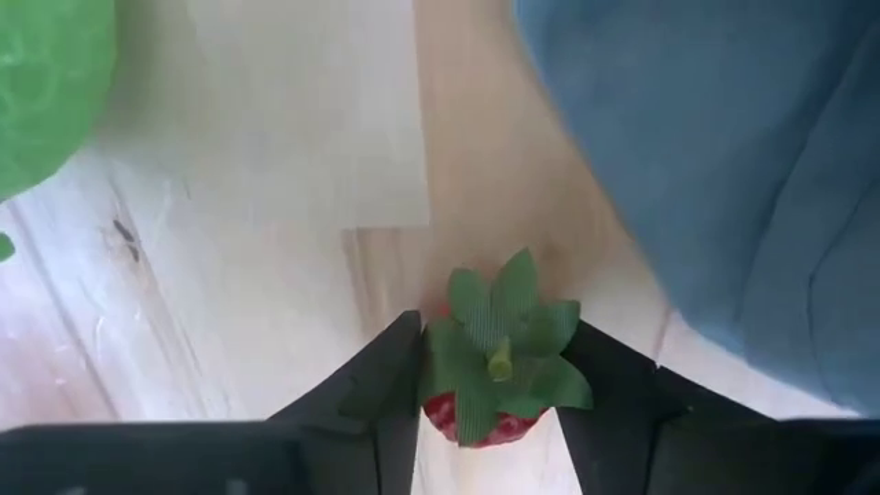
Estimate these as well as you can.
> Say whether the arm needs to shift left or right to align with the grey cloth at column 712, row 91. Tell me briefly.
The answer is right.
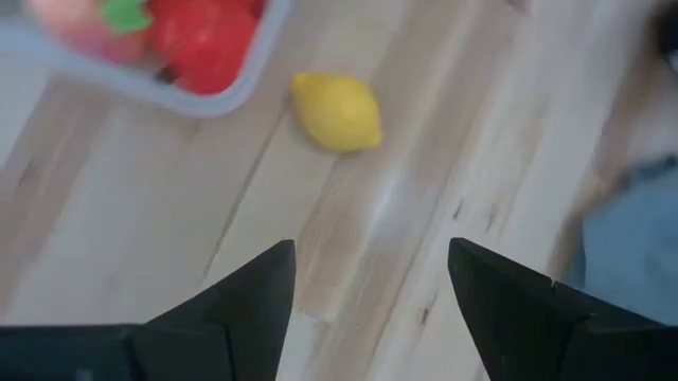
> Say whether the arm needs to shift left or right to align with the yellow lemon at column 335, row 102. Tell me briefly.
The answer is left.
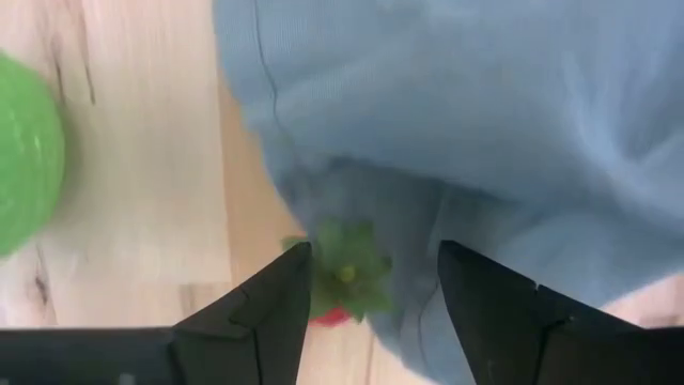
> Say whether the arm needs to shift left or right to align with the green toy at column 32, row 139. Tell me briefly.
The answer is left.
